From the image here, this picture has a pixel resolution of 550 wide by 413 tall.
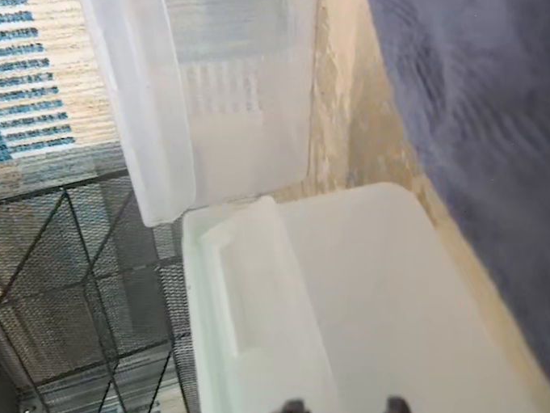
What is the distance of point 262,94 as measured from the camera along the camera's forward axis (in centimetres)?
31.3

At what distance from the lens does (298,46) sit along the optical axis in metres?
0.299

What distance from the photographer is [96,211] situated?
637 millimetres

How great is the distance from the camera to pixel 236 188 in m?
0.366

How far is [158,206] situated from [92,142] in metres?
0.295

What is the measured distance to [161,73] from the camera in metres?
0.274

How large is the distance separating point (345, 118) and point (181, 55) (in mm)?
87

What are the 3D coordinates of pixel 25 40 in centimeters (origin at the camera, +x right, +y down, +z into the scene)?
(-22.3, -14.3, 51.3)

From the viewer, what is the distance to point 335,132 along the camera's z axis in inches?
11.80

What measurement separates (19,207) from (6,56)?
0.517 ft

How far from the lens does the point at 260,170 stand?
362mm

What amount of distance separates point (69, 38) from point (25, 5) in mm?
44

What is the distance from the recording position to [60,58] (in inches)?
20.94

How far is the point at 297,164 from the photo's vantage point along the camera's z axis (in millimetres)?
375

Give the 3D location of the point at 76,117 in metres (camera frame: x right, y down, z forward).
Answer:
(-0.200, -0.089, 0.584)

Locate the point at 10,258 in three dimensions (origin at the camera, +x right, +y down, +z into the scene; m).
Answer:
(-0.289, 0.047, 0.663)

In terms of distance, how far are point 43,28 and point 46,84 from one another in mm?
58
